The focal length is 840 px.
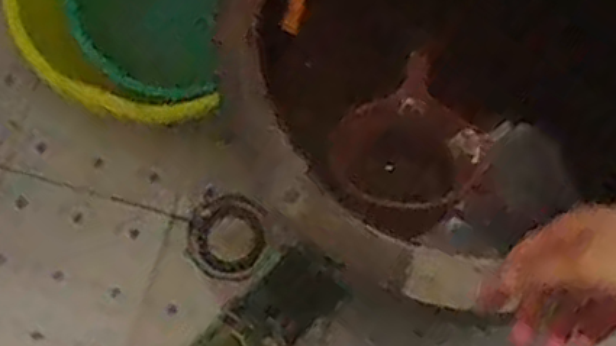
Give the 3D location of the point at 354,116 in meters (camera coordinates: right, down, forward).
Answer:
(0.056, -0.069, 1.015)

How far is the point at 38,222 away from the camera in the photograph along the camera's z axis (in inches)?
53.74

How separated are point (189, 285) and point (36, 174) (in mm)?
313

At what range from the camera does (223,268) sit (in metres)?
1.355

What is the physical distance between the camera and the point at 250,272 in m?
1.353

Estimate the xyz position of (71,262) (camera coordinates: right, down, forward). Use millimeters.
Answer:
(-377, 143, 1350)

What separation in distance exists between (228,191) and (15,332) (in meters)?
0.396

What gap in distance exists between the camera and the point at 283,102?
3.706ft

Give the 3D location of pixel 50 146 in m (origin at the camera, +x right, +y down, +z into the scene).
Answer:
(-0.428, -0.044, 1.396)

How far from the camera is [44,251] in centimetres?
135.6

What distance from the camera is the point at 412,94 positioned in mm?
1019

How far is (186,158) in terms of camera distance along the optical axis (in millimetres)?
1370

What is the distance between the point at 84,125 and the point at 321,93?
472mm

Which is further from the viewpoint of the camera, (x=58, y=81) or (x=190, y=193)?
(x=190, y=193)

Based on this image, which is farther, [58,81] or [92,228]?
[92,228]

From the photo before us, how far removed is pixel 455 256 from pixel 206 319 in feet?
1.990

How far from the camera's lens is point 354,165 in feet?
3.362

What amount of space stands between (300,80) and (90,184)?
0.451m

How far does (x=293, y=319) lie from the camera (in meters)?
1.342

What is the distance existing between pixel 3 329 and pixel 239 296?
1.222 feet
